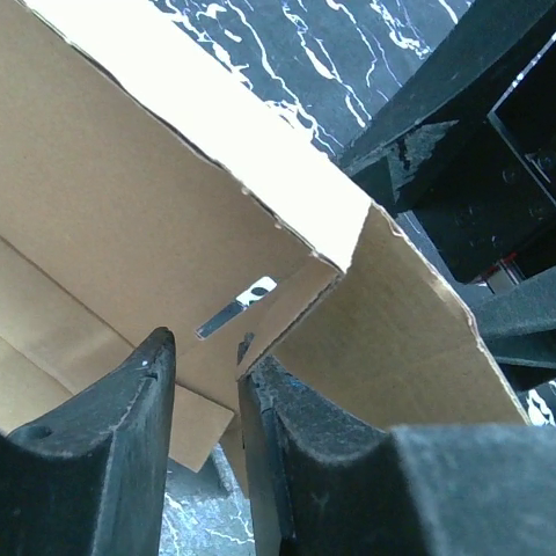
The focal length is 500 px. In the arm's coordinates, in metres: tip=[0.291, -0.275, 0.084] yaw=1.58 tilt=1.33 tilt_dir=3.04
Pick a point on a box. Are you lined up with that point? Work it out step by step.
Box: pixel (24, 191)
Going straight down, the gripper lands at: (204, 342)
Error right in the image ≈ -0.057 m
Error up in the image ≈ 0.050 m
Image right, in the arm's axes = (cos(yaw), sin(yaw)) = (cos(1.58), sin(1.58)) = (-0.009, 1.000)
Image up, in the arm's axes = (-sin(yaw), cos(yaw)) = (-1.000, -0.009)
Move = error right * image right + error up * image up = -0.057 * (-0.009, 1.000) + 0.050 * (-1.000, -0.009) = (-0.049, -0.057) m
Target = tip + move = (0.291, -0.275) + (-0.049, -0.057) = (0.242, -0.332) m
Distance to move = sqrt((-0.049)^2 + (-0.057)^2) = 0.075 m
Lined up (within 0.02 m)? 0.075 >= 0.02, so no
